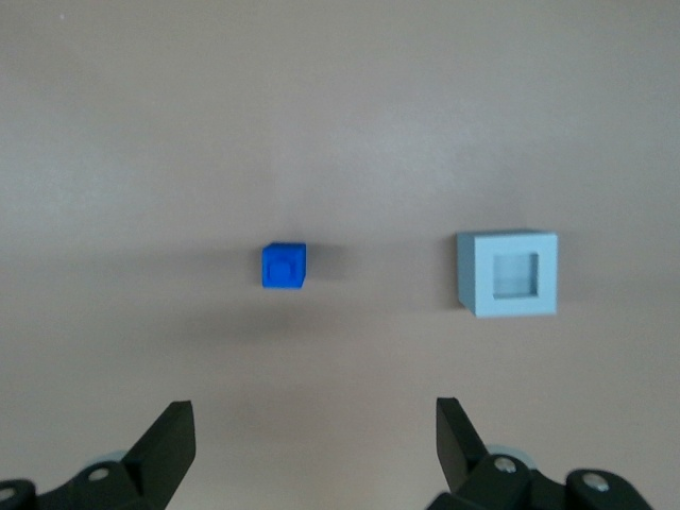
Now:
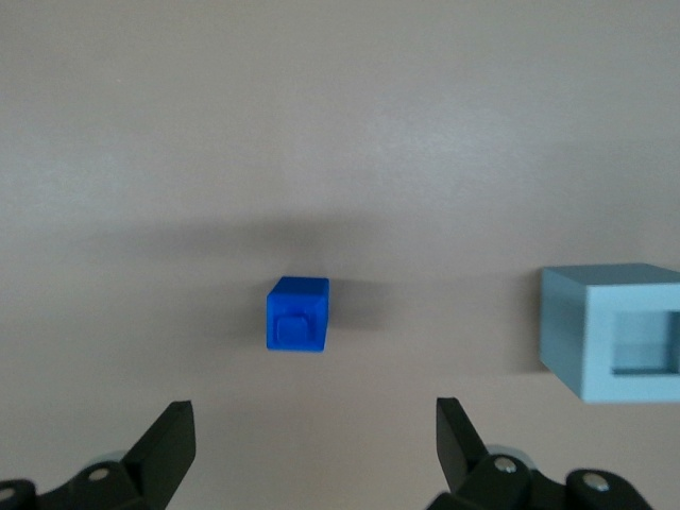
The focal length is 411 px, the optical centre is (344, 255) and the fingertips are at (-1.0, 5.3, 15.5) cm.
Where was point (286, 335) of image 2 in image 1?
[275, 276]
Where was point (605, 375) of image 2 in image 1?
[489, 298]
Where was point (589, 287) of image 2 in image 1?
[475, 238]
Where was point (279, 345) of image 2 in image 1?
[271, 284]
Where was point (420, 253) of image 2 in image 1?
[370, 224]
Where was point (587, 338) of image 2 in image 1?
[475, 274]
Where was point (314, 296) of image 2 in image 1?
[295, 249]
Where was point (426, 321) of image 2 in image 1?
[376, 272]
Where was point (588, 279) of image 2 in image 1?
[477, 234]
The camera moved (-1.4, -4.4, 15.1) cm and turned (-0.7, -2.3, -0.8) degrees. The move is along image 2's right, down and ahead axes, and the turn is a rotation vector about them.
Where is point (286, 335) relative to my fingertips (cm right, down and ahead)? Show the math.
Match in image 1: (275, 276)
Lens distortion: small
Without the rotation = (275, 276) rotated by (0.7, 2.3, 0.8) degrees = (292, 270)
Parallax in y = 270 - 335 = -65 px
Pixels from centre = 270 - 255 = 15 px
Depth = (focal length * move down - pixels from centre * move ahead) / parallax = (411 * (-4.4) - 15 * 15.1) / (-65) = (-1808.4 - 226.5) / (-65) = -2034.9 / (-65) = 31.3 cm
Right of the camera = (x - centre x) * depth / focal length = (286 - 344) * 31.3 / 411 = -4.4 cm
Down from the camera = (y - centre y) * depth / focal length = (335 - 255) * 31.3 / 411 = 6.1 cm
From the fingertips = (right, down, depth) - fingertips = (-4.4, 6.1, 31.3) - (-1.0, 5.3, 15.5) = (-3.4, 0.8, 15.8) cm
Is that point where the fingertips would close? no
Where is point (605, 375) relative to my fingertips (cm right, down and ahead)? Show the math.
Match in image 1: (489, 298)
Lens distortion: small
Without the rotation = (489, 298) rotated by (0.7, 2.3, 0.8) degrees = (507, 296)
Parallax in x = 507 - 605 = -98 px
Pixels from centre = 507 - 344 = 163 px
Depth = (focal length * move right - pixels from centre * move ahead) / parallax = (411 * (-1.4) - 163 * 15.1) / (-98) = (-575.4 - 2461.3) / (-98) = -3036.7 / (-98) = 31.0 cm
Right of the camera ≈ 19.9 cm
Down from the camera ≈ 9.2 cm
From the fingertips = (right, down, depth) - fingertips = (19.9, 9.2, 31.0) - (-1.0, 5.3, 15.5) = (20.9, 3.9, 15.5) cm
Is that point where the fingertips would close? no
